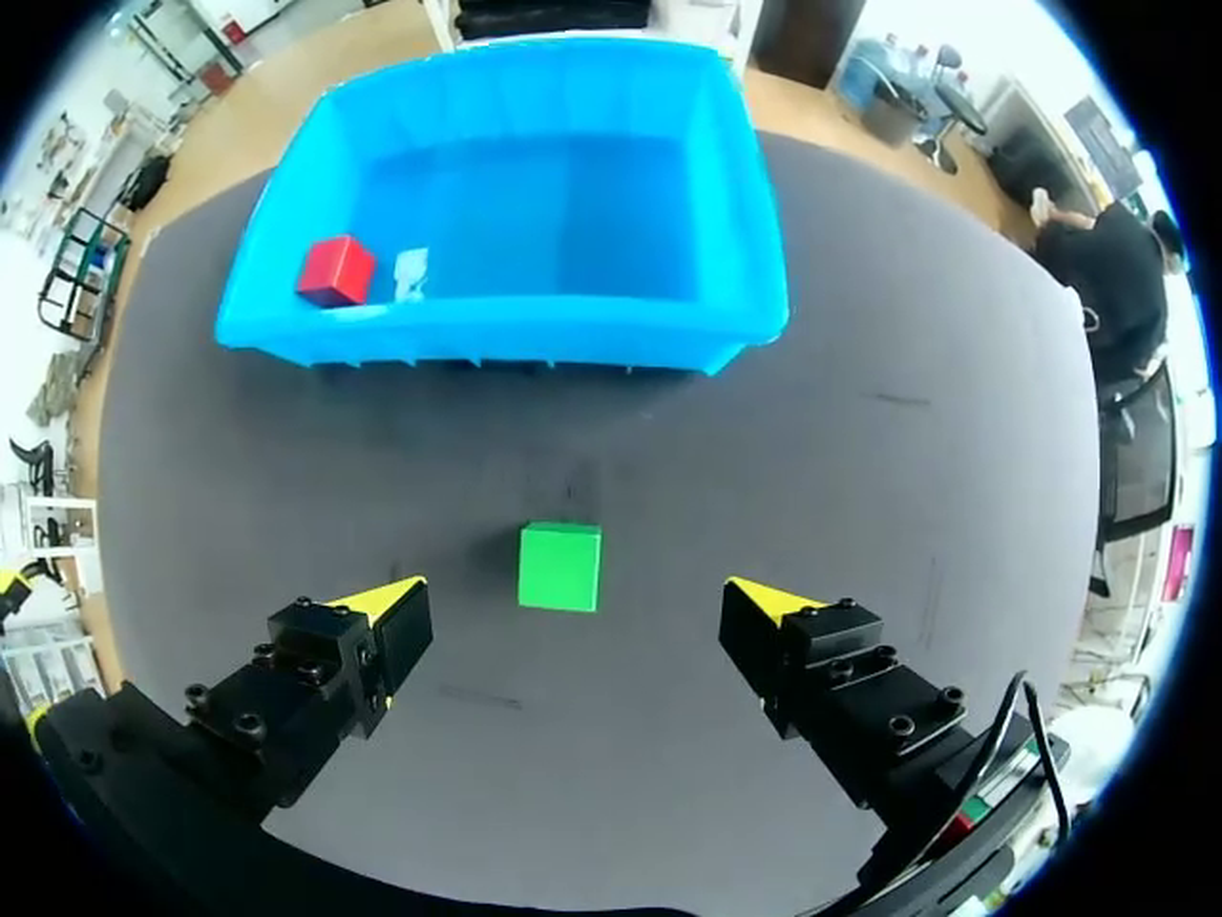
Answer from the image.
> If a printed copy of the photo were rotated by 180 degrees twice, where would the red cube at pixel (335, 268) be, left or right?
left
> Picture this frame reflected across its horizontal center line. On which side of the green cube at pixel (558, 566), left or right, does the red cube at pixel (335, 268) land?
left
